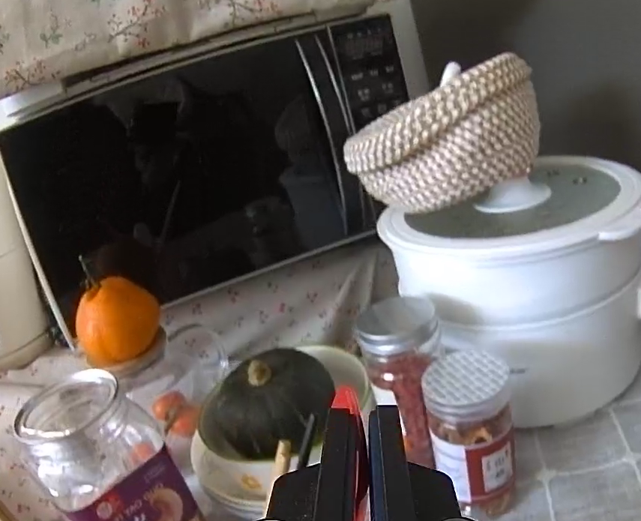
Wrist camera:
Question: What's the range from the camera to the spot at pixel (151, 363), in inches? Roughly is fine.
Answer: Seen from the camera, the spot at pixel (151, 363) lies at a depth of 20 in.

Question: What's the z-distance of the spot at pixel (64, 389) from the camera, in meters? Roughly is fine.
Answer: From the lens, the spot at pixel (64, 389) is about 0.38 m away.

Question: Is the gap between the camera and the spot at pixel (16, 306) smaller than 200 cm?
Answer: Yes.

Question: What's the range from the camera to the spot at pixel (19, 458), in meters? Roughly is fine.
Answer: The z-distance from the camera to the spot at pixel (19, 458) is 0.58 m.

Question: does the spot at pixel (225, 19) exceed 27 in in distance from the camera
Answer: No.

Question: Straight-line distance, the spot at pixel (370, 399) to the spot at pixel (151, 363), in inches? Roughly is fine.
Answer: distance from the spot at pixel (370, 399) to the spot at pixel (151, 363) is roughly 8 in

